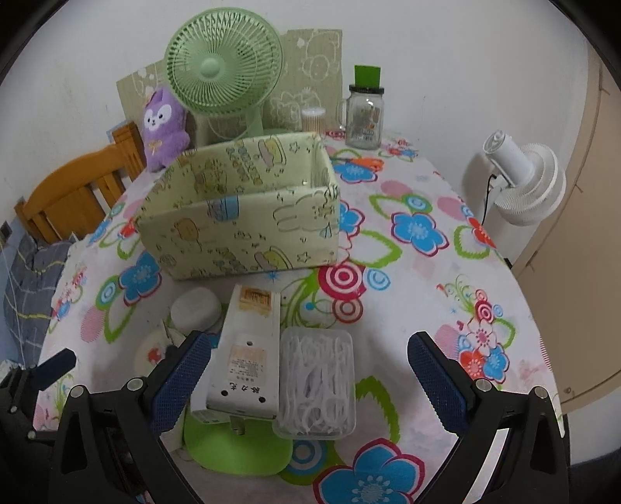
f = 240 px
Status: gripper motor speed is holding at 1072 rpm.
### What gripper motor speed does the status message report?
The reported gripper motor speed is 1072 rpm.

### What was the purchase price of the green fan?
The photo cannot show this.

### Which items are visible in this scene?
Two fans, a patterned box, a purple plush toy, a glass jar, a clear container, and a floral tablecloth.

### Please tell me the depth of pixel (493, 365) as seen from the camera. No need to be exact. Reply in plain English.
Pixel (493, 365) has a depth from the camera of 17 cm.

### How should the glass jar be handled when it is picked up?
It should be gripped gently but securely around its body and kept upright, as glass can break.

